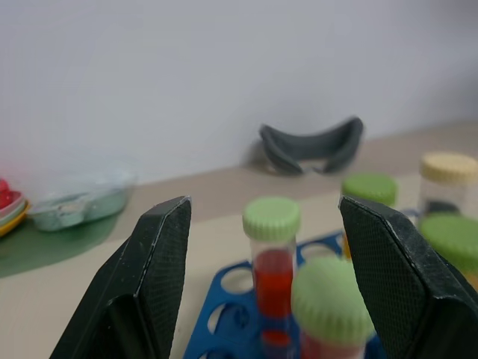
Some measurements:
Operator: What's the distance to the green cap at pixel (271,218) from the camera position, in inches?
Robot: Depth: 6.7 in.
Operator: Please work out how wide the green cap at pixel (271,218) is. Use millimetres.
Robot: Somewhere near 34 mm.
